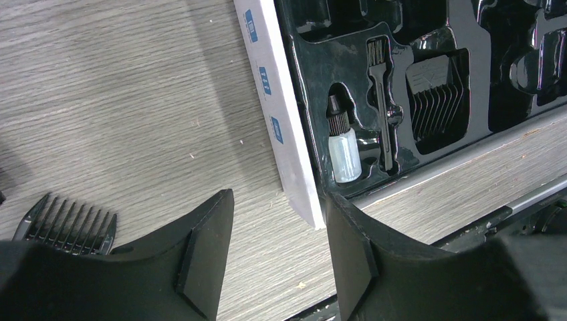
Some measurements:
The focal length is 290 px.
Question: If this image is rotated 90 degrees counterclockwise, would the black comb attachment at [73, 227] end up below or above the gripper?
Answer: below

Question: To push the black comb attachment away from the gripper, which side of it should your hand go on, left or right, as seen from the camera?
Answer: right

